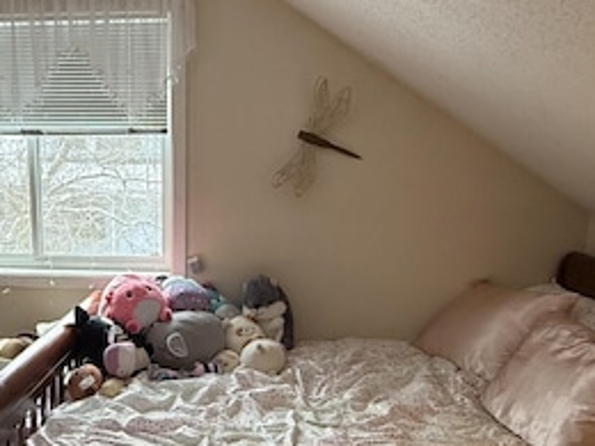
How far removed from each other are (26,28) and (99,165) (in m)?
0.62

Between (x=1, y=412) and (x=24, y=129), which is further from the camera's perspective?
(x=24, y=129)

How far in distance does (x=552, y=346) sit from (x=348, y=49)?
1360mm

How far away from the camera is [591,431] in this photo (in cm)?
177

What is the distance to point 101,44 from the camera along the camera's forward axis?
2.73 meters

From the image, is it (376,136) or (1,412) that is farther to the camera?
(376,136)

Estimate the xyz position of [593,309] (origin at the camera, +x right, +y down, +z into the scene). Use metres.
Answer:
(0.93, 0.29, 2.42)

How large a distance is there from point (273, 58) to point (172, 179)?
623 mm

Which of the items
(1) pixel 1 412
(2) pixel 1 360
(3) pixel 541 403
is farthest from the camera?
(2) pixel 1 360

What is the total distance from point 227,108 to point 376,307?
1.02m

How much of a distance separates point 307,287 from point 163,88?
1006 millimetres

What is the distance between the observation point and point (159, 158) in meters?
2.90

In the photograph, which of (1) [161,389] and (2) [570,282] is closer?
(1) [161,389]

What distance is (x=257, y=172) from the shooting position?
2.86m

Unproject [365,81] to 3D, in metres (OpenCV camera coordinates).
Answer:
(0.24, -0.55, 2.84)

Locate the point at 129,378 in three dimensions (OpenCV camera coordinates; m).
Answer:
(-0.58, 0.53, 2.25)

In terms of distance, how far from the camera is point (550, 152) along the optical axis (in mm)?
2443

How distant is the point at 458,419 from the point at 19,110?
2.05 meters

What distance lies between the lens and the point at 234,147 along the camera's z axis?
2.84 m

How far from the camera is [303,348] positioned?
271 centimetres

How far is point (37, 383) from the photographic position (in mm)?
1852

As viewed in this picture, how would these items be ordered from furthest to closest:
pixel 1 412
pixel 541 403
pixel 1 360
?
pixel 1 360 > pixel 541 403 > pixel 1 412

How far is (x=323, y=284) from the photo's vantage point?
2.93 meters
